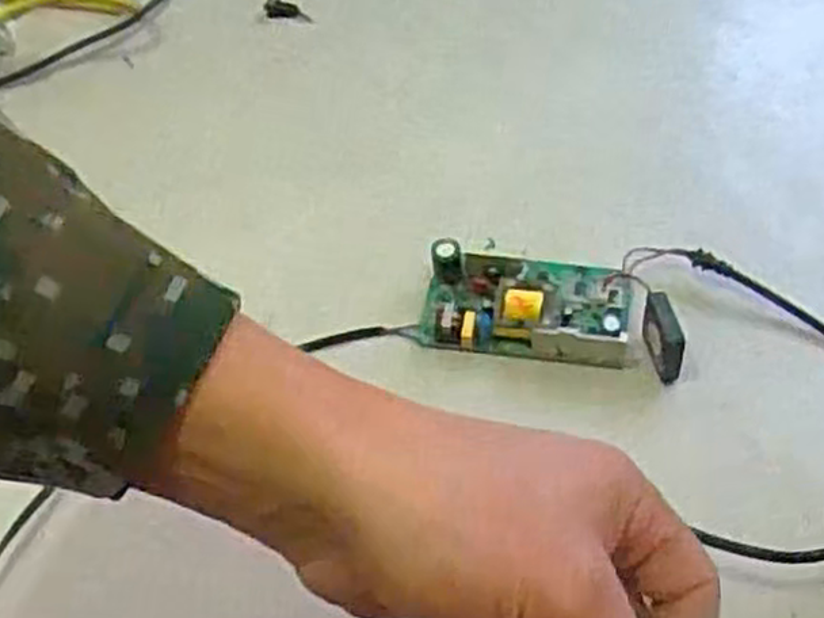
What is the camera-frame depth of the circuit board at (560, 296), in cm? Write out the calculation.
Edge pixels: (425, 292), (631, 329)
True size across the view ≈ 12.7 cm
Size in the image = √((631 - 425)² + (329 - 292)²) = 209 px
Focal length ≈ 960 px
Distance from the camera = focal length × true size / size in the image = 960 × 12.7 / 209 = 58.3 cm
